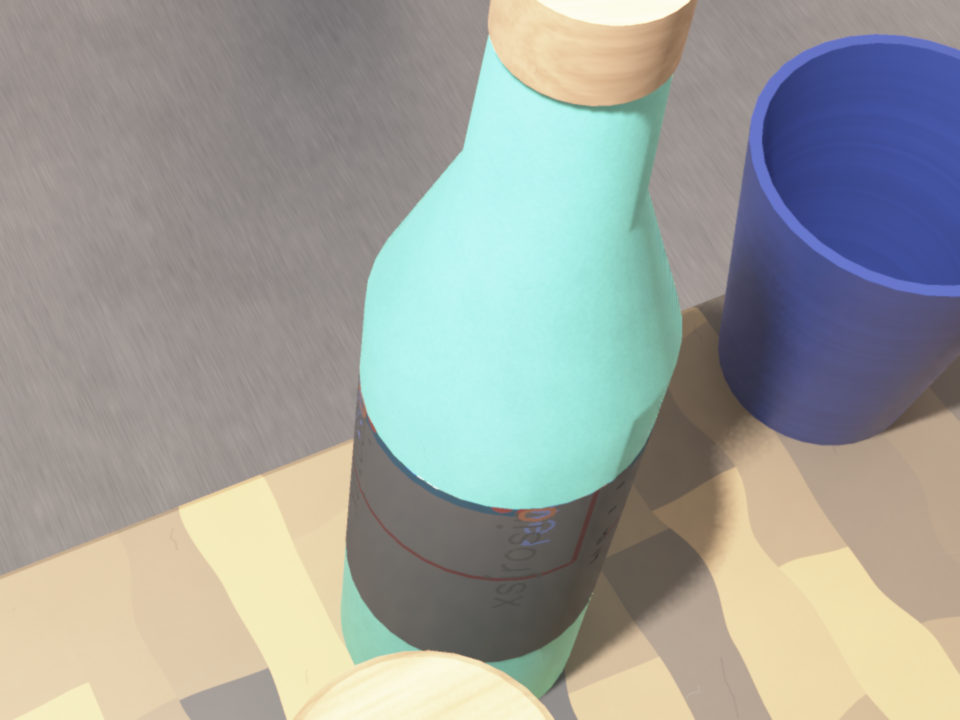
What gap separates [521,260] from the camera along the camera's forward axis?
11.35 inches

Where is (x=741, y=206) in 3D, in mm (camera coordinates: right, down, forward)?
(65, -38, 438)

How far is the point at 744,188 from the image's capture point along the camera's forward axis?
0.431m

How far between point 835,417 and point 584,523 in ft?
0.461

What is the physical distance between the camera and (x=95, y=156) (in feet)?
4.377

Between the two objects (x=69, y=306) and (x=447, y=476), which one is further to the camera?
(x=69, y=306)

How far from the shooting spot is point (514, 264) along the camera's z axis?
28.9cm

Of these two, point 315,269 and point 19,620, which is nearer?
point 19,620

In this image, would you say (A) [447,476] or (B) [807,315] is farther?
(B) [807,315]

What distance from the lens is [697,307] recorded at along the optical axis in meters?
0.504

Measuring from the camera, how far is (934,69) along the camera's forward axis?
446 millimetres

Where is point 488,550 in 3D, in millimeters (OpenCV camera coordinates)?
(2, 38, 347)

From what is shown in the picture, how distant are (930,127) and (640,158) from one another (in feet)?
0.683

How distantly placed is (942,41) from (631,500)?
1.127 meters

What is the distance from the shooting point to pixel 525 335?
0.974 ft

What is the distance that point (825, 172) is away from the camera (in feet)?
1.556

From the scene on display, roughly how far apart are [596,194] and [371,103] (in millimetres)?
1134

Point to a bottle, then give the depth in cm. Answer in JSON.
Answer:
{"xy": [517, 348], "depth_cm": 29.9}
